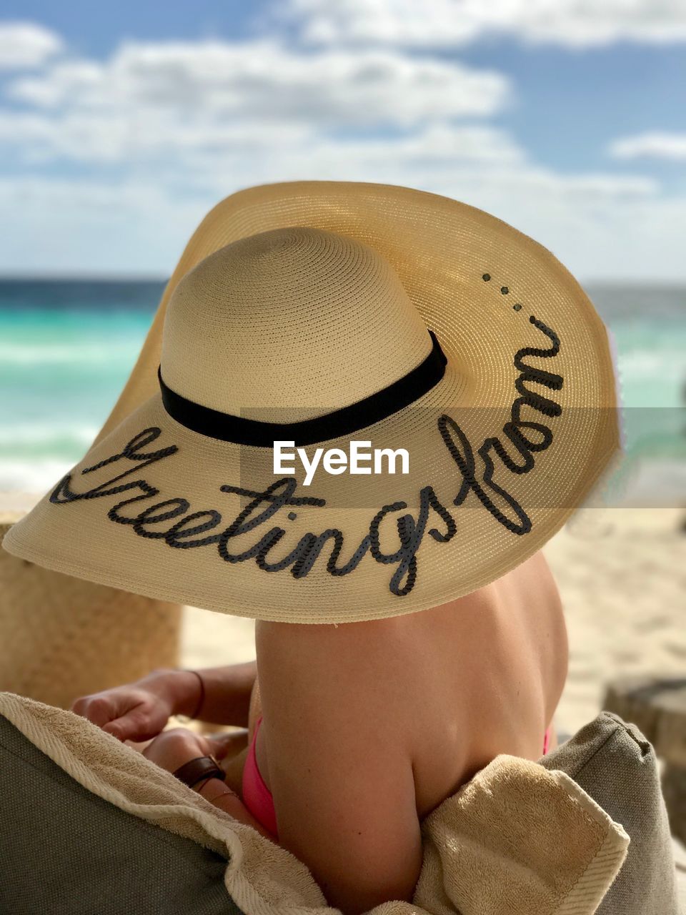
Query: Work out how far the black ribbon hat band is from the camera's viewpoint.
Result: 972 mm
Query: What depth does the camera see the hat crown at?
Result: 969 mm
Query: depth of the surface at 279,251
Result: 1002 mm
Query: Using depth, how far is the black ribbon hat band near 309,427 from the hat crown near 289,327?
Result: 72 mm
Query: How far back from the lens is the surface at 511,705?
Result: 1052 mm
